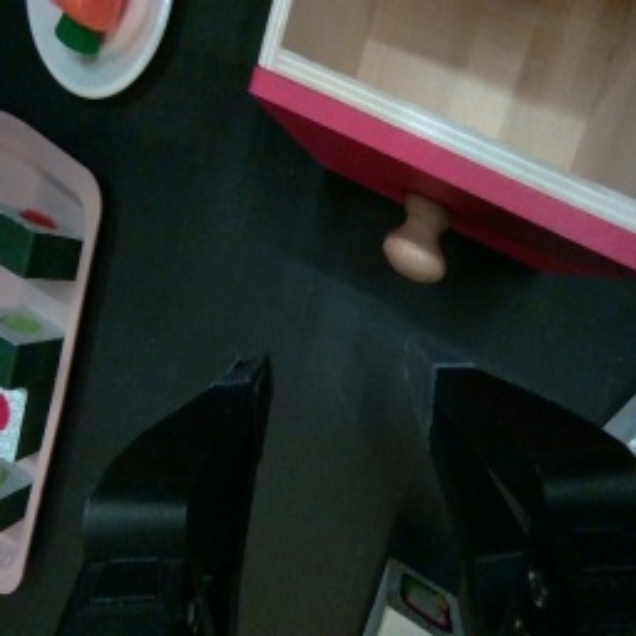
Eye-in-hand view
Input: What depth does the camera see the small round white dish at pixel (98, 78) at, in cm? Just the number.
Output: 22.9
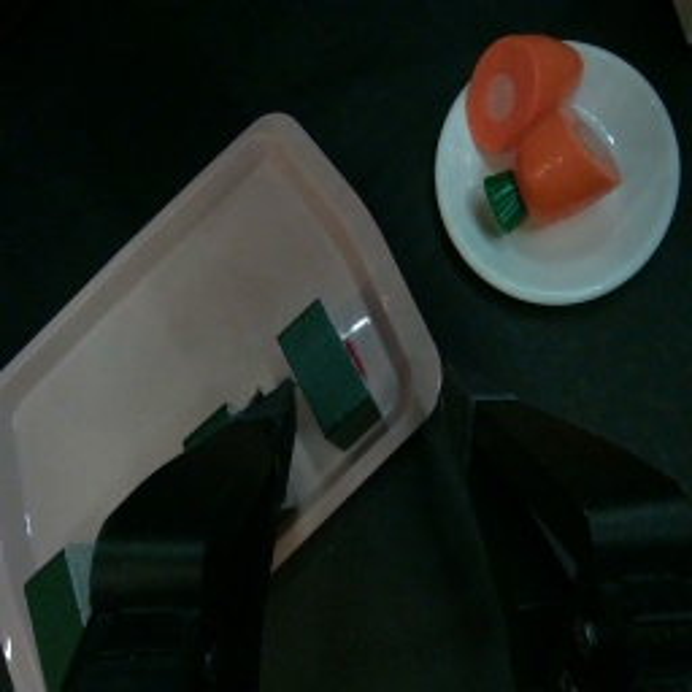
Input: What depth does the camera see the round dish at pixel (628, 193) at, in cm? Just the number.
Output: 18.4
